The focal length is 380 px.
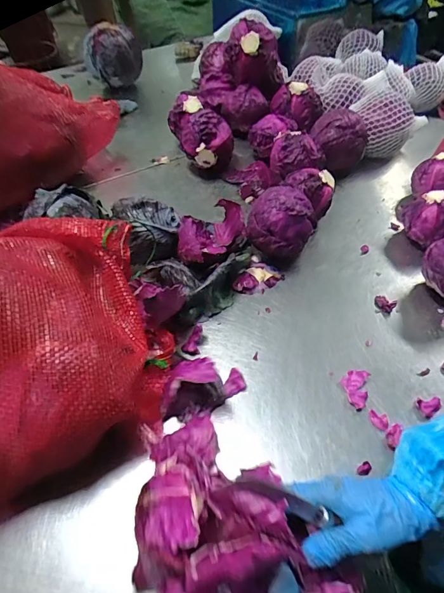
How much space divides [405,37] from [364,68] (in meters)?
0.503

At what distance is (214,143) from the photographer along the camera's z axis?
0.771m

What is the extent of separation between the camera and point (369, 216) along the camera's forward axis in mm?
735

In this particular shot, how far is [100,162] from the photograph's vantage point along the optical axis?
34.51 inches

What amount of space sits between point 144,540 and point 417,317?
0.471m

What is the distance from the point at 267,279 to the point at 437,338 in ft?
0.861

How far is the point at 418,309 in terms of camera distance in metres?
0.586

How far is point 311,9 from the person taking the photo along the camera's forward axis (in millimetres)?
1106

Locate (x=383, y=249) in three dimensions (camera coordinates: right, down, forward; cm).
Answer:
(28.3, -8.3, 67.2)

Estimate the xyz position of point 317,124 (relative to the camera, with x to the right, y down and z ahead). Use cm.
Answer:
(19.0, -34.2, 76.2)

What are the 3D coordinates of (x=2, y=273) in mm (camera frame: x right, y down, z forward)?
(-223, -24, 390)

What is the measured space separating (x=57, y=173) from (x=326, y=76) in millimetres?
648

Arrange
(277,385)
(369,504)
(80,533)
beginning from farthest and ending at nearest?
(277,385)
(80,533)
(369,504)

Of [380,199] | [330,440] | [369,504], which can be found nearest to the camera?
[369,504]

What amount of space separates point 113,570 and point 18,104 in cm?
74.4

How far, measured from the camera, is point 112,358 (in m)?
0.406

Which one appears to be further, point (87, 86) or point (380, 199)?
point (87, 86)

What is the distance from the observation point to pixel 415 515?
330mm

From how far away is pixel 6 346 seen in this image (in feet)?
1.200

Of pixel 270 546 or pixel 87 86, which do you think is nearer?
pixel 270 546

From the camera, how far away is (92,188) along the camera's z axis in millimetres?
809

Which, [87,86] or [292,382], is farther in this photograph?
[87,86]

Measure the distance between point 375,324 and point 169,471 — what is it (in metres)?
0.363
